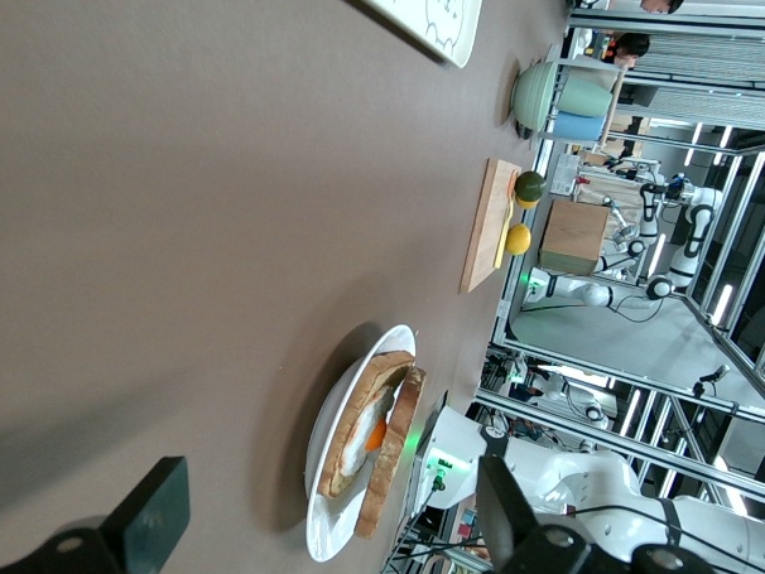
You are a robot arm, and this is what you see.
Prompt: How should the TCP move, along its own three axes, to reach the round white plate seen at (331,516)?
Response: left 0.9 in / down 7.2 in / forward 10.9 in

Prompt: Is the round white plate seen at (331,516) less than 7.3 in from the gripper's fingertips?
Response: nope

